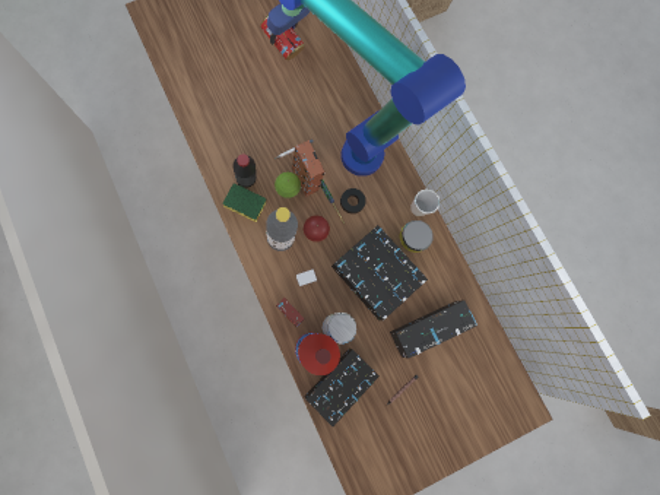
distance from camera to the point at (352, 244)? Maybe 141 cm.
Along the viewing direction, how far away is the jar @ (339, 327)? About 124 cm from the camera.
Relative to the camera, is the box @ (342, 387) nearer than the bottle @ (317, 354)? No
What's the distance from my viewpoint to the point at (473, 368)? The point at (473, 368) sits about 139 cm away.
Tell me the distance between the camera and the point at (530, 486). Around 206 cm.
